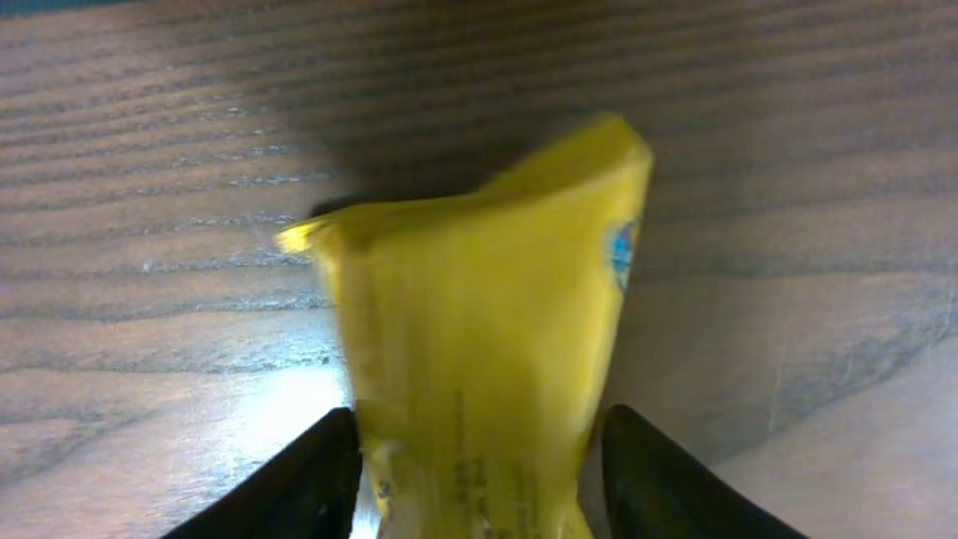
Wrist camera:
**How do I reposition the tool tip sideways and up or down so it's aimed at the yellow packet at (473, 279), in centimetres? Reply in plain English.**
Roughly 0.0 centimeters to the right and 3.5 centimeters up.

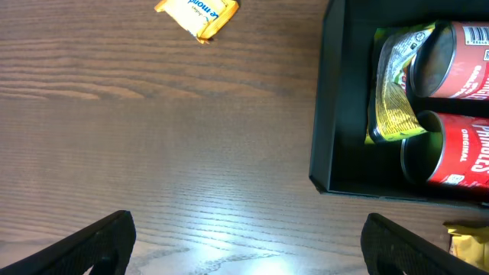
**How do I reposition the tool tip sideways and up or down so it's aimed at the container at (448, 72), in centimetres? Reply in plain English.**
Roughly 16.6 centimeters to the right and 3.1 centimeters up.

